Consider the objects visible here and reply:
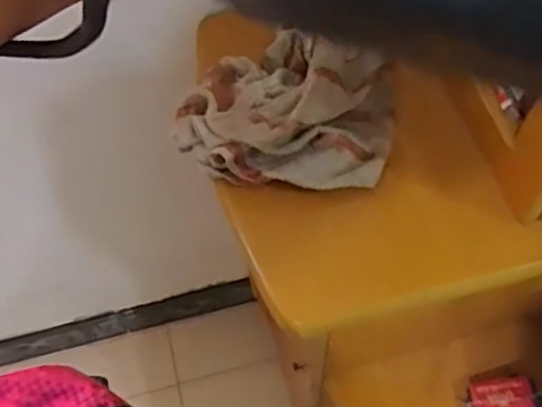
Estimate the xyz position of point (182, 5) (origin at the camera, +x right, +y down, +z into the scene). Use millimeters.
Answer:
(-95, -213, 714)

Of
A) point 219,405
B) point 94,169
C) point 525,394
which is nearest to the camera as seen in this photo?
point 525,394

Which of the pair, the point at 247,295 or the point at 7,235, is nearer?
the point at 7,235

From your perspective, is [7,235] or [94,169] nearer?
[94,169]

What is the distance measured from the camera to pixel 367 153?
1.967ft

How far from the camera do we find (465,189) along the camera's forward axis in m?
0.582

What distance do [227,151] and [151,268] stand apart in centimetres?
68.6

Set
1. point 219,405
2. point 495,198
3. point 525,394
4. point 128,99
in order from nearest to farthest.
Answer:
1. point 495,198
2. point 525,394
3. point 128,99
4. point 219,405

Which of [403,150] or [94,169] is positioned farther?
[94,169]

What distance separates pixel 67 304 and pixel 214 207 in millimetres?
375

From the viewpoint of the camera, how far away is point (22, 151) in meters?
0.887

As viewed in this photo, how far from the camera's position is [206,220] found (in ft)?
3.694

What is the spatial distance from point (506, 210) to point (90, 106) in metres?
0.507

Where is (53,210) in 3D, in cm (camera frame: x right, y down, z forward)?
(-33.6, 1.1, 102.0)

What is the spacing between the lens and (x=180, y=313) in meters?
1.368

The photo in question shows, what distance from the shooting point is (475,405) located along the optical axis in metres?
0.731

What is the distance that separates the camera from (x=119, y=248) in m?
1.139

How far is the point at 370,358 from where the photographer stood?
756 millimetres

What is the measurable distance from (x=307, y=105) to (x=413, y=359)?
0.341 metres

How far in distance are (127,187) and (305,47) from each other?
18.98 inches

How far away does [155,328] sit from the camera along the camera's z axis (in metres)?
1.395

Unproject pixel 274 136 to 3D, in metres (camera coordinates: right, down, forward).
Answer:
(0.003, -0.057, 0.570)

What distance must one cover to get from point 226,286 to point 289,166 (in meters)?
0.783
